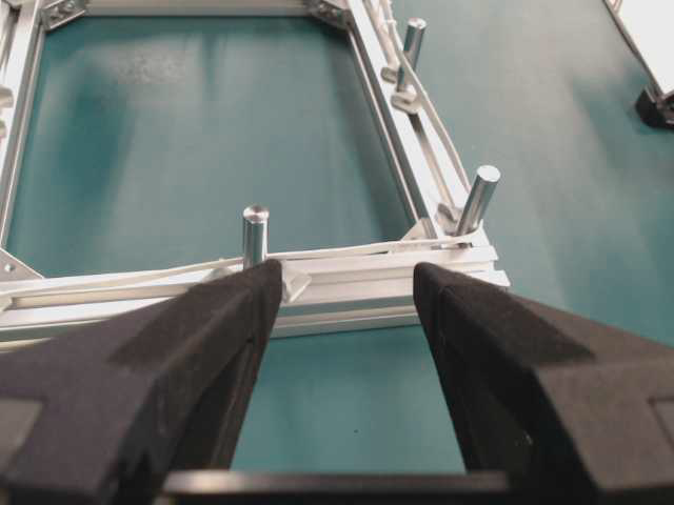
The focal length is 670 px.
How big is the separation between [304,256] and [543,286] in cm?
15.5

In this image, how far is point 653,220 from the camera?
0.46 metres

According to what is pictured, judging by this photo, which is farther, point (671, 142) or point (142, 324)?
point (671, 142)

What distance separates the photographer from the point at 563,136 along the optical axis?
1.694 feet

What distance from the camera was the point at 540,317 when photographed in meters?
0.10

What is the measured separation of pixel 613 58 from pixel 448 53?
6.15 inches

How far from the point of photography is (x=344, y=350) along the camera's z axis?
363 mm

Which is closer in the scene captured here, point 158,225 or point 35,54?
point 158,225

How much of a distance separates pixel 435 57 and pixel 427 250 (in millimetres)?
258

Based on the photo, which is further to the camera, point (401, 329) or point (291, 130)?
point (291, 130)

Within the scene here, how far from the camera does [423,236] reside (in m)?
0.40

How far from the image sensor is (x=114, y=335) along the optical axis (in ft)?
0.29

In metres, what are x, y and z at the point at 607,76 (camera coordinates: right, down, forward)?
(0.246, -0.151, 0.583)

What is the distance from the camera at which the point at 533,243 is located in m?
0.43

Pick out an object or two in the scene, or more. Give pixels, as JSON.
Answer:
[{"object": "cable", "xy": [348, 251]}]

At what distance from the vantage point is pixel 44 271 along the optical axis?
1.243 ft

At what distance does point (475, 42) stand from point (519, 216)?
0.22m

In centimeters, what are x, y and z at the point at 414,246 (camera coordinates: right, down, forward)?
(5.2, -0.2, 39.1)
